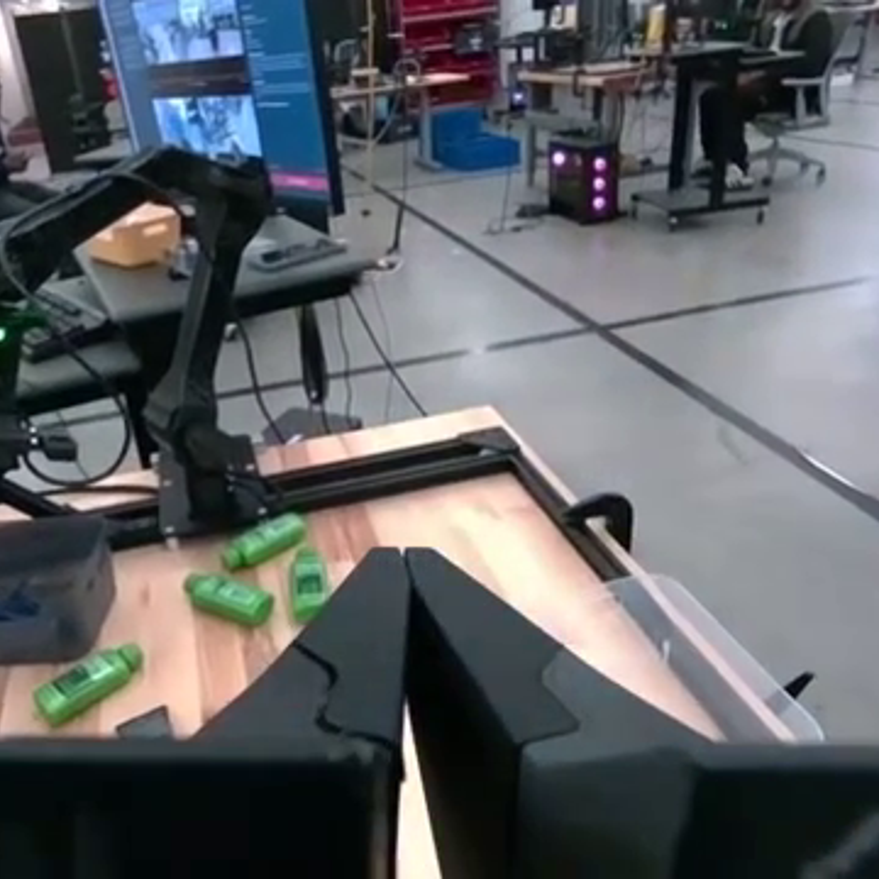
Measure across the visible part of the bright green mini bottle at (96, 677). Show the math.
Real size ≈ 10.1 cm
Endpoints: (39, 713), (140, 650)
Size in pixels = sqrt((140 - 39)^2 + (713 - 650)^2) = 119 px
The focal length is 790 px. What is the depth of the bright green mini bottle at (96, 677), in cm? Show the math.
Distance from the camera = focal length * real size / size in pixels = 790 * 10.1 / 119 = 67.1 cm
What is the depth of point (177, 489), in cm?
97.3
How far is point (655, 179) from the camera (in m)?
5.758
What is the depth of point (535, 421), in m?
3.042
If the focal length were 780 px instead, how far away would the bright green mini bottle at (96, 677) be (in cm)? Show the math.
Distance from the camera = focal length * real size / size in pixels = 780 * 10.1 / 119 = 66.2 cm
